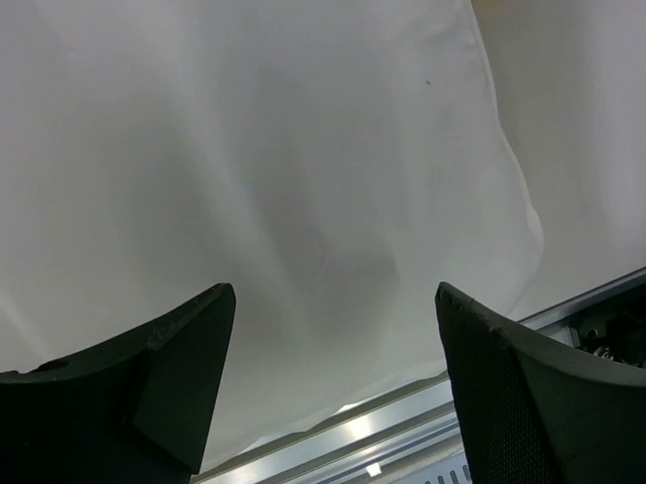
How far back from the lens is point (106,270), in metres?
0.245 metres
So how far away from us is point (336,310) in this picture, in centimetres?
27.4 centimetres
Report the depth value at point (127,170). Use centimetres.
23.0 centimetres
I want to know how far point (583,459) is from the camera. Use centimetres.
6.3 centimetres
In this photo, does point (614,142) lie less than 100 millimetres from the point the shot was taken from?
nope
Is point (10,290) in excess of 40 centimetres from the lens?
nope
